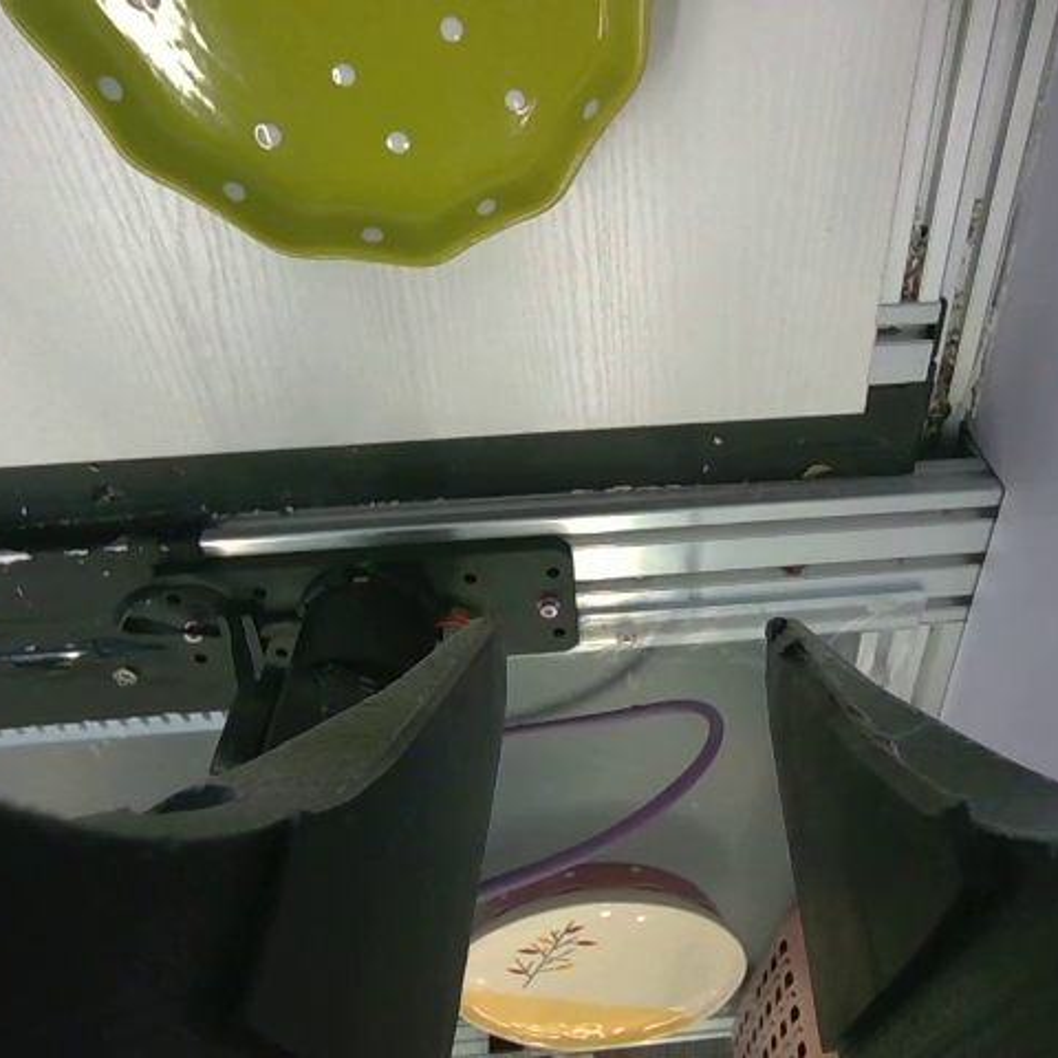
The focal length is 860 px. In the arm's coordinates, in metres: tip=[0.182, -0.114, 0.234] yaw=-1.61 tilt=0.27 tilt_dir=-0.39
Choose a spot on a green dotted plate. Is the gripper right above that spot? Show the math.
Green dotted plate: pixel (373, 131)
Where the gripper would land: (581, 231)
Gap right in the picture ≈ -0.070 m
Gap up in the picture ≈ 0.039 m
Picture right, in the arm's axes = (cos(yaw), sin(yaw)) = (cos(-1.61), sin(-1.61)) = (-0.039, -0.999)
Picture up, in the arm's axes = (-sin(yaw), cos(yaw)) = (0.999, -0.039)
Move = gap right × picture right + gap up × picture up = -0.070 × (-0.039, -0.999) + 0.039 × (0.999, -0.039) = (0.042, 0.068) m
Target = tip + move = (0.182, -0.114) + (0.042, 0.068) = (0.224, -0.046) m
Distance to move = √(0.042² + 0.068²) = 0.080 m
Lined up (within 0.02 m)? 0.080 ≥ 0.02, so no
